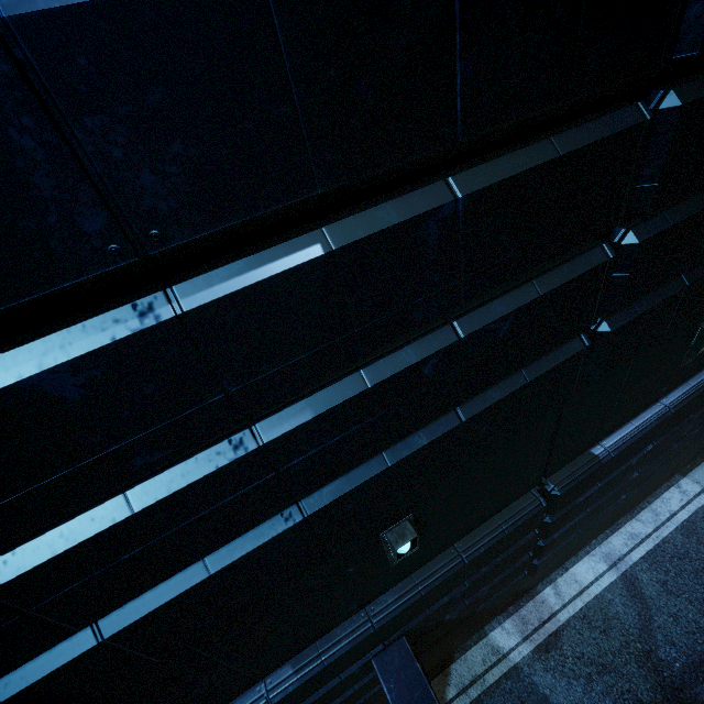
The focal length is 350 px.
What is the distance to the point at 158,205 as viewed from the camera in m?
1.29

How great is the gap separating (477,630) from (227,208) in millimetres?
11154

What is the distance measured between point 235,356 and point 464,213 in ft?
4.74

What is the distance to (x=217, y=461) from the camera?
204 centimetres

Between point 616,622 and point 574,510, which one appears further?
point 616,622

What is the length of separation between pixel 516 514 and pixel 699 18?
5456mm

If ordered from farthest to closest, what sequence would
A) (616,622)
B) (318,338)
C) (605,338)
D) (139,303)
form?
1. (616,622)
2. (605,338)
3. (318,338)
4. (139,303)

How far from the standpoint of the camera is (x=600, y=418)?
5180mm

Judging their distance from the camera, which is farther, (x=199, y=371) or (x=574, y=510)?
(x=574, y=510)

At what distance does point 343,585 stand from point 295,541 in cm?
178

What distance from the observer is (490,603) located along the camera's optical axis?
22.7 ft

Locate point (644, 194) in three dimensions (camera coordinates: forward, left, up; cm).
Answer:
(267, -222, 120)

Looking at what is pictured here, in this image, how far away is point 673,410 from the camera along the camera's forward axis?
6082 millimetres

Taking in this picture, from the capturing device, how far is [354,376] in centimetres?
228

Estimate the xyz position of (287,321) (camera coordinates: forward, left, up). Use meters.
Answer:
(1.77, 0.32, 0.15)

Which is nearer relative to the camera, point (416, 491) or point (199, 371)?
point (199, 371)

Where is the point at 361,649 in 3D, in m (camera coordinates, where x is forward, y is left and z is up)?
(4.78, -0.13, -4.04)

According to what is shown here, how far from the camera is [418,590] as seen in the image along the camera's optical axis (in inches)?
190

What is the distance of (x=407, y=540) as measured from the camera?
3762 millimetres

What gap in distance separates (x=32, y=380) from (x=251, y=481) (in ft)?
4.12

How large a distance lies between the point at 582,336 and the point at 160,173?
3.65 m

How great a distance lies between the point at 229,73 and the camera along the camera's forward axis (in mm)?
1195

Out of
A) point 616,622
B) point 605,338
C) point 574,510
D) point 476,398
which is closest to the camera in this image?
point 476,398
